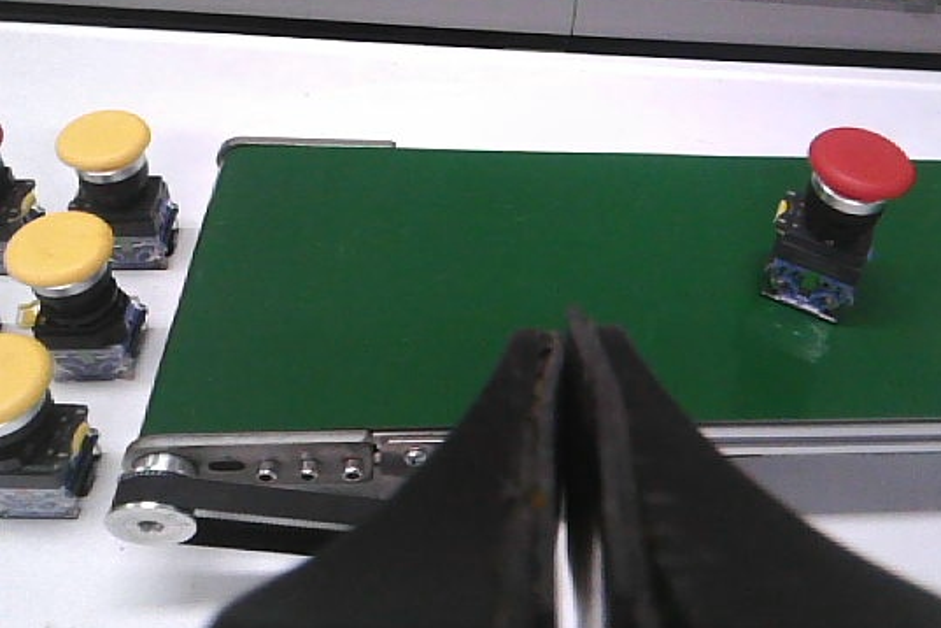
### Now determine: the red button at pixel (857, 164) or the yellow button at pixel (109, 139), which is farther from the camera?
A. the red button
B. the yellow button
B.

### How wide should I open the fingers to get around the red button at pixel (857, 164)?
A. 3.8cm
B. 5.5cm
A.

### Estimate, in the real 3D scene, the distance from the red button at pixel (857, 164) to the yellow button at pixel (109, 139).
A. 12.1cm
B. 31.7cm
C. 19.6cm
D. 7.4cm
B.

